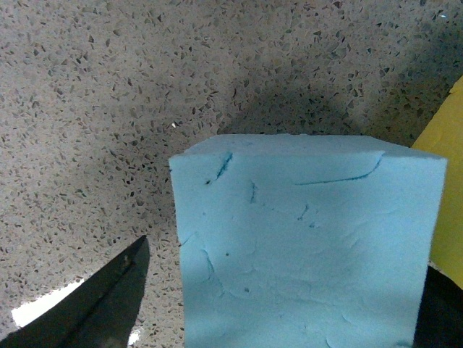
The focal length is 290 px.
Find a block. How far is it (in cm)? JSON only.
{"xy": [307, 247], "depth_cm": 6.7}
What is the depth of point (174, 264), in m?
0.133
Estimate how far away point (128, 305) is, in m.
0.082
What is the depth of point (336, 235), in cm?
6.6
